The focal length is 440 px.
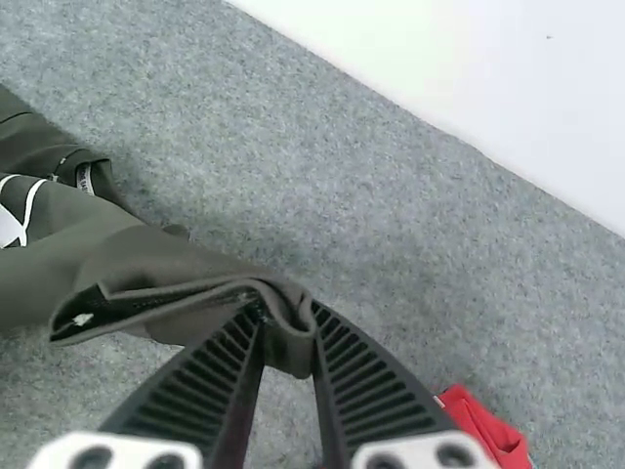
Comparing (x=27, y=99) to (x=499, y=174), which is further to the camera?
(x=499, y=174)

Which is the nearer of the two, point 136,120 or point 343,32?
point 136,120

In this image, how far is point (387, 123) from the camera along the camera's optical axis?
1.368 ft

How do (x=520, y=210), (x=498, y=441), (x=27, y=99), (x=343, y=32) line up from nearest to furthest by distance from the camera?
(x=498, y=441), (x=27, y=99), (x=343, y=32), (x=520, y=210)

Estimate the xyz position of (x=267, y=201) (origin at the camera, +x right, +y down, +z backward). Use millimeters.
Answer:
(-45, -27, -362)

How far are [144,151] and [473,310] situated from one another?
305 mm

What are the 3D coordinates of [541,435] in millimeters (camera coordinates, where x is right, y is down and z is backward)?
(186, 170, -375)

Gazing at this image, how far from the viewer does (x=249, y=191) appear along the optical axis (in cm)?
36.0

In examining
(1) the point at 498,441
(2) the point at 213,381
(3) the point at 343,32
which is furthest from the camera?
(3) the point at 343,32

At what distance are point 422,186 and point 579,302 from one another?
0.619 ft

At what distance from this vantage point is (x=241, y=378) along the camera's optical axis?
0.098 meters

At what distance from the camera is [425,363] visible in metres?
0.362

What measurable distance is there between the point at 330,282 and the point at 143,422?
28.2cm

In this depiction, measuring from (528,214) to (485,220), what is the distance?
51mm

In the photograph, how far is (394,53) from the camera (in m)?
0.386

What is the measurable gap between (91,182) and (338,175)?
0.193 metres

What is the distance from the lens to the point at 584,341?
412 mm

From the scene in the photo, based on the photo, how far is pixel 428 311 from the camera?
1.233 ft

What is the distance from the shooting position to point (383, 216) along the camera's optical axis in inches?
15.31

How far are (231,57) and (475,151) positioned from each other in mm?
247

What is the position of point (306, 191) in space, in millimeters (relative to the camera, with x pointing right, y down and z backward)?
(-14, -38, -375)

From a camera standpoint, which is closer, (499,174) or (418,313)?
(418,313)

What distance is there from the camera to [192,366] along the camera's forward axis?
3.80 inches
